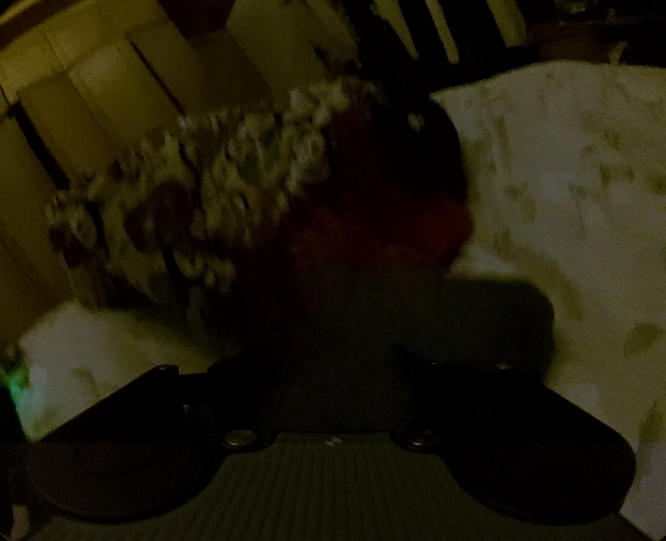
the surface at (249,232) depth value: 36.9 centimeters
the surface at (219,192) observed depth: 37.0 centimeters
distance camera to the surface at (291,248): 37.3 centimeters
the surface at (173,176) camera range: 34.4 centimeters
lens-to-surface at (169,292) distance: 36.8 centimeters
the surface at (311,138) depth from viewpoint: 34.6 centimeters
